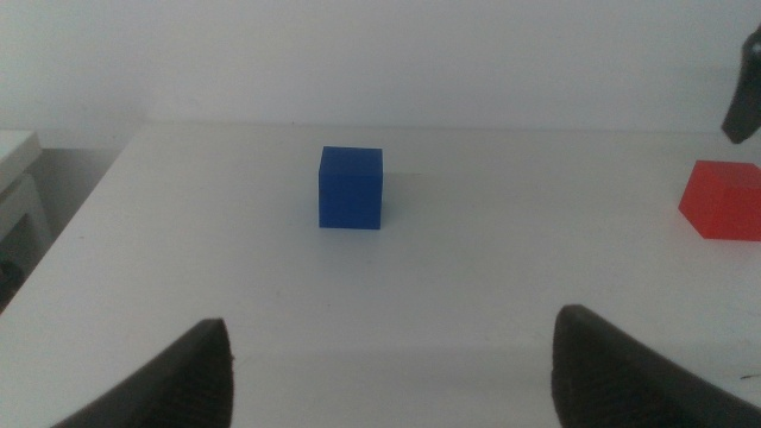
Input: In the camera image, which way does the gripper travel when it goes straight from the blue cube located at (350,165) over to the red cube located at (719,206): left or right?
Output: right
Input: Say someone nudges the red cube located at (719,206) straight toward the middle of the picture. Would it slide right or left?
Output: left
